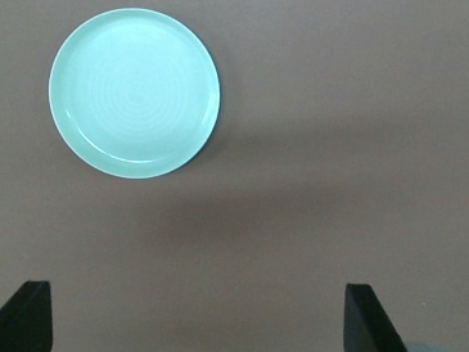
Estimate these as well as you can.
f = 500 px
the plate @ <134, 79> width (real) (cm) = 18
